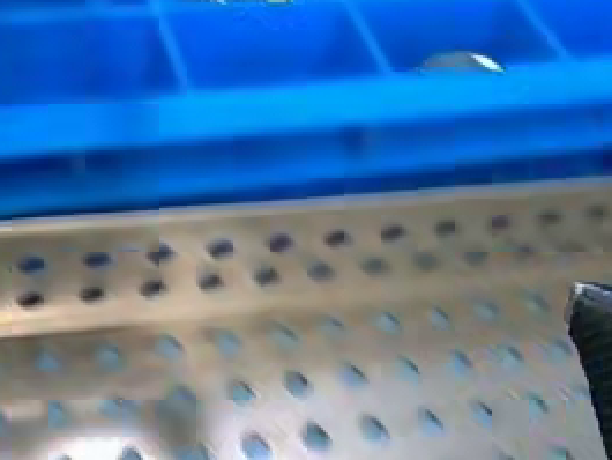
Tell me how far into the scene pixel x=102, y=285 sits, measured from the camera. about 208 millimetres
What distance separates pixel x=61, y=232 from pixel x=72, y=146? about 21 millimetres
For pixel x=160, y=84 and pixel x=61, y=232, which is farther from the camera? pixel x=160, y=84
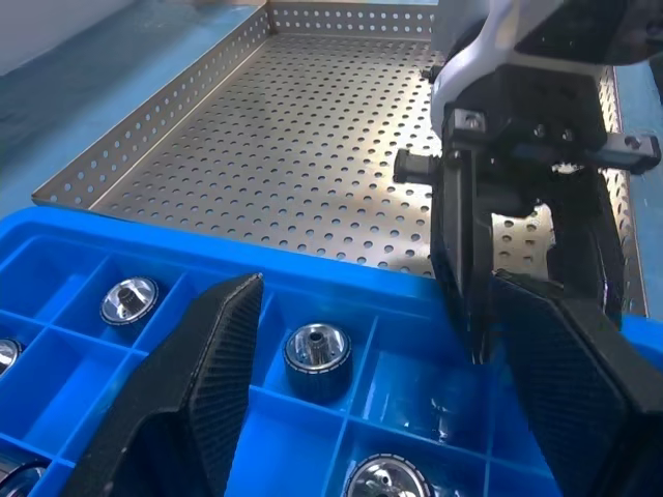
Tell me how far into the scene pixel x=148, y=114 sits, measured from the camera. about 394 millimetres
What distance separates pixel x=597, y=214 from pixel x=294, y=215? about 210 millimetres
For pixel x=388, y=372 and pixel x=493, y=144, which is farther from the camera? pixel x=388, y=372
